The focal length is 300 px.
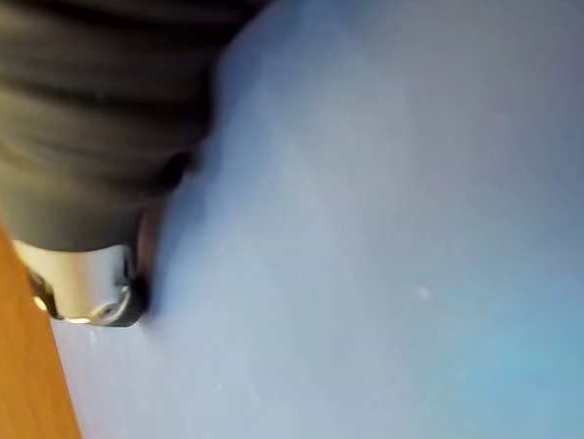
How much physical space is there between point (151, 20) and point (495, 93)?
0.052 meters

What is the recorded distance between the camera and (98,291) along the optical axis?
0.268 ft

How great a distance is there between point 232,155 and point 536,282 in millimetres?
66

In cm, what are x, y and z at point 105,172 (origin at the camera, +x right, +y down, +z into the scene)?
(-3.7, -0.9, 6.0)

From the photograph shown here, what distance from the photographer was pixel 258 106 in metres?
0.068

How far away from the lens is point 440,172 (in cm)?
9.3

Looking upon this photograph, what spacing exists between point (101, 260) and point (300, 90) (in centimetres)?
6.4

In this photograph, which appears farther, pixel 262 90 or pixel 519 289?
pixel 262 90

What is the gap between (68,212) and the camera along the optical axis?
0.065 m

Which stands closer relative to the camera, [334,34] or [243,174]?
[334,34]

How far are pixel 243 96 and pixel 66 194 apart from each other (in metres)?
0.043

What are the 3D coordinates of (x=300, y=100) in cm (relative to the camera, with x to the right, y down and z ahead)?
(0.2, -2.5, 6.4)

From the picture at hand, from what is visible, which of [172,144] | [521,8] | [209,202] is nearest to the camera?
[521,8]

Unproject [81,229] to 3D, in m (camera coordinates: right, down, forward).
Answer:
(-0.048, 0.002, 0.068)

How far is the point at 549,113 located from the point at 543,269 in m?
0.022

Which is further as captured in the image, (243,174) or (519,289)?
(243,174)

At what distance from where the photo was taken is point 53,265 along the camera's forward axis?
72 millimetres

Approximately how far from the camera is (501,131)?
0.045 meters

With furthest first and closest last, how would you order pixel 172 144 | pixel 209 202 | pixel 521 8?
pixel 209 202 → pixel 172 144 → pixel 521 8

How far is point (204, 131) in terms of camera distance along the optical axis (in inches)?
2.61

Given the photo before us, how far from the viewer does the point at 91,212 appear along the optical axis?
0.214ft

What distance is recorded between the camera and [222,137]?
7.5 centimetres

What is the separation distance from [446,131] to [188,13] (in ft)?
0.148
